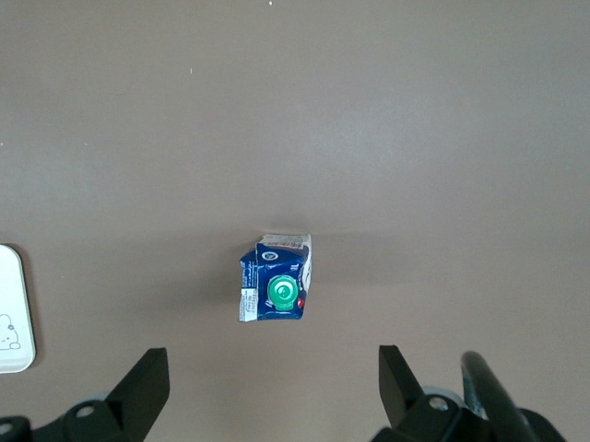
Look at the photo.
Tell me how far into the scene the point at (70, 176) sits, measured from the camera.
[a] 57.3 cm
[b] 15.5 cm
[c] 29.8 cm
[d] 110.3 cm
[a] 57.3 cm
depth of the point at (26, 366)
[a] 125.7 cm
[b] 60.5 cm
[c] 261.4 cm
[b] 60.5 cm
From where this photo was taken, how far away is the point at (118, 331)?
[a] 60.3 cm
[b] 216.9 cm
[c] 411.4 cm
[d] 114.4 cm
[a] 60.3 cm
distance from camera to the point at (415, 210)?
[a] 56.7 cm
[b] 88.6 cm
[a] 56.7 cm
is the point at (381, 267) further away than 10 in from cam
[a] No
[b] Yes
[b] Yes
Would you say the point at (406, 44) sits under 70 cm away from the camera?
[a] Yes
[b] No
[a] Yes
